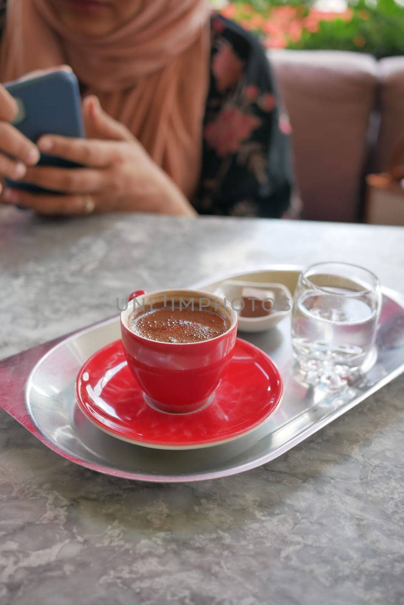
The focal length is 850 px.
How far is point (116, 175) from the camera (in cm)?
92.0
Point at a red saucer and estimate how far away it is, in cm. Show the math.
Position in the image: (179, 431)
Opposite edges: (77, 402), (278, 400)
Span in pixels = √((278 - 77)² + (402 - 400)²) = 201 px
Actual span ≈ 13.0 cm
Distance = focal length × actual span / span in pixels = 850 × 13.0 / 201 = 55.0 cm
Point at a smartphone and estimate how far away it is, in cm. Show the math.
Position in the image: (46, 114)
Opposite edges: (38, 192), (51, 71)
Span in pixels = √((51 - 38)² + (192 - 71)²) = 122 px
Actual span ≈ 11.5 cm
Distance = focal length × actual span / span in pixels = 850 × 11.5 / 122 = 80.1 cm
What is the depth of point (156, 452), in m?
0.52
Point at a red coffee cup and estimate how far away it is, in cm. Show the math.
Position in the image: (178, 360)
Opposite edges: (174, 412), (183, 290)
Span in pixels = √((183 - 174)² + (412 - 290)²) = 122 px
Actual span ≈ 7.7 cm
Distance = focal length × actual span / span in pixels = 850 × 7.7 / 122 = 53.6 cm
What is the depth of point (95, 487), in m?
0.50
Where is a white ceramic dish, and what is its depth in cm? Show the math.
Position in the image: (265, 320)
Opposite edges: (216, 289), (288, 313)
Span in pixels = √((288 - 216)² + (313 - 289)²) = 76 px
Actual span ≈ 6.1 cm
Distance = focal length × actual span / span in pixels = 850 × 6.1 / 76 = 68.2 cm
